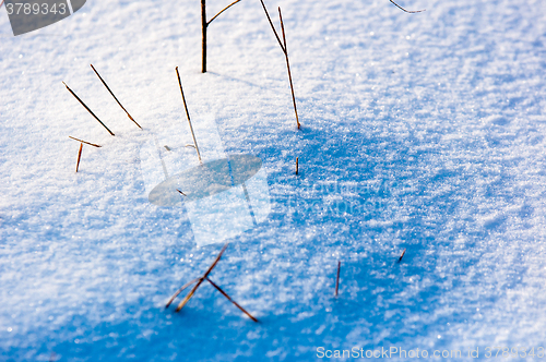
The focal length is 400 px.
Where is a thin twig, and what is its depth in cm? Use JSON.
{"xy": [288, 69], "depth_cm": 44.0}
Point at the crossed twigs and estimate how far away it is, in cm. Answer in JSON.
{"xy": [199, 284], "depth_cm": 36.0}
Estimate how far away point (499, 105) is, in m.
0.565
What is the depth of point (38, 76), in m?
0.607
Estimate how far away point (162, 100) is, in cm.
54.9
